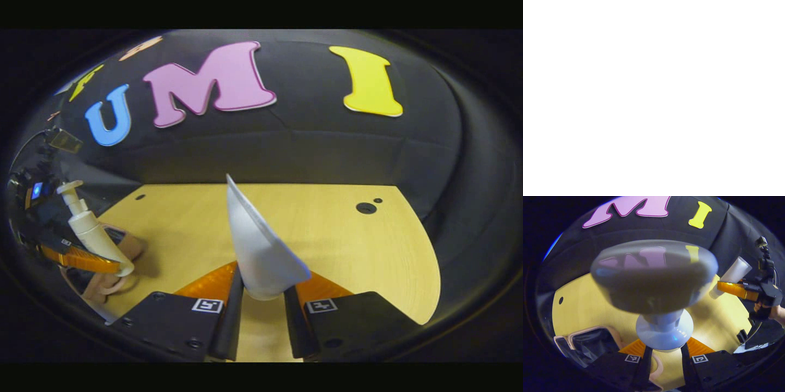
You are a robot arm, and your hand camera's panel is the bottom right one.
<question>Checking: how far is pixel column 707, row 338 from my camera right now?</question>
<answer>242 millimeters from the camera.</answer>
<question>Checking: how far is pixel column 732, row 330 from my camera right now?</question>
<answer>245 millimeters from the camera.</answer>
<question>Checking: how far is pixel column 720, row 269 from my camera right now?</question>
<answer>646 millimeters from the camera.</answer>
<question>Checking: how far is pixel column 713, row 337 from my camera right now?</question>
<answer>242 millimeters from the camera.</answer>
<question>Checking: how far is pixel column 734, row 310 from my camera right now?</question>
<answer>307 millimeters from the camera.</answer>
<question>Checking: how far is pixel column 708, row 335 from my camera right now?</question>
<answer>251 millimeters from the camera.</answer>
